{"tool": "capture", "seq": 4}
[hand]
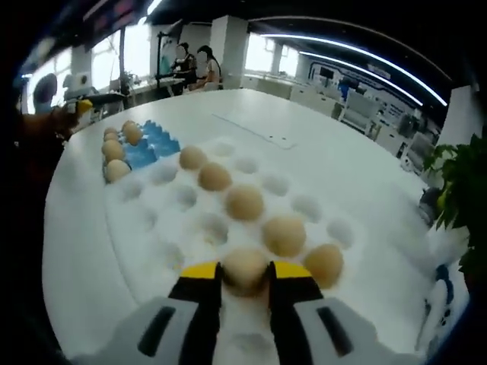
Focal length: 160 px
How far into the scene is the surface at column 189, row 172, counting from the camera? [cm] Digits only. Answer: 19.7
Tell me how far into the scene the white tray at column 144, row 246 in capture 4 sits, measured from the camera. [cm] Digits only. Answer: 11.9
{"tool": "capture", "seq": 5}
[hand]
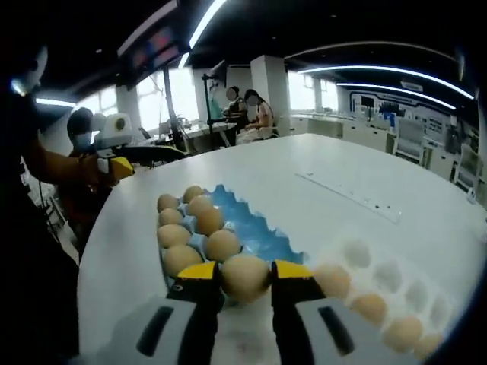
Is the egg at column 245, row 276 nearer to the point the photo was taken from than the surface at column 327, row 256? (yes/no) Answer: yes
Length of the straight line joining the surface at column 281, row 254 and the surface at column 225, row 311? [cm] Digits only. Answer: 9.1
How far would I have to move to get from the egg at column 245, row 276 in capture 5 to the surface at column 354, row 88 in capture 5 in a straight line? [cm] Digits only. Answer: 819.7
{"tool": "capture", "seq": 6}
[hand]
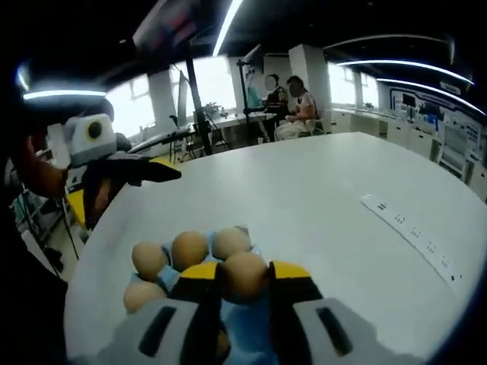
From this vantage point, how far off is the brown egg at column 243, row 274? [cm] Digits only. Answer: 10.2
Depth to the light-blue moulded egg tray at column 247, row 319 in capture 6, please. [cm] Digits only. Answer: 9.0
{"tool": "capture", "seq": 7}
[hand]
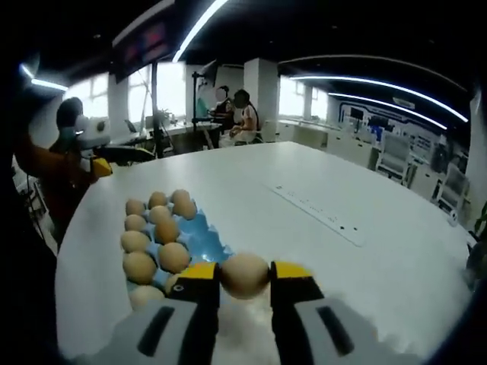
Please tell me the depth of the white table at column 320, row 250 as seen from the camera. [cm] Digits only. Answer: 22.6
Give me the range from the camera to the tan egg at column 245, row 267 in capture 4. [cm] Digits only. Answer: 10.7
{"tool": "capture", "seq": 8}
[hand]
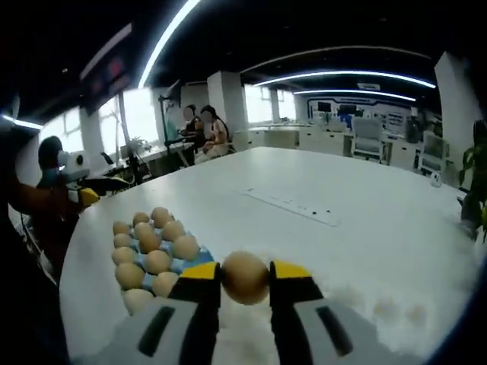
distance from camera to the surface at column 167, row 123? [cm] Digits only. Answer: 160.9
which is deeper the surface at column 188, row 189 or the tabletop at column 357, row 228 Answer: surface at column 188, row 189
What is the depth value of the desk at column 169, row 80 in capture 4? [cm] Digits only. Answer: 156.6
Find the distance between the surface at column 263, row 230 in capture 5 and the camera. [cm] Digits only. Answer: 20.5
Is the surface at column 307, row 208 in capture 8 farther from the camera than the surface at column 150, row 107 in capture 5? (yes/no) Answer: no
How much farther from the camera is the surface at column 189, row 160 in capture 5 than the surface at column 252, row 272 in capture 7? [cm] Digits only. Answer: 53.8
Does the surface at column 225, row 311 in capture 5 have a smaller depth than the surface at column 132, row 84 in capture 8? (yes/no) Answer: yes
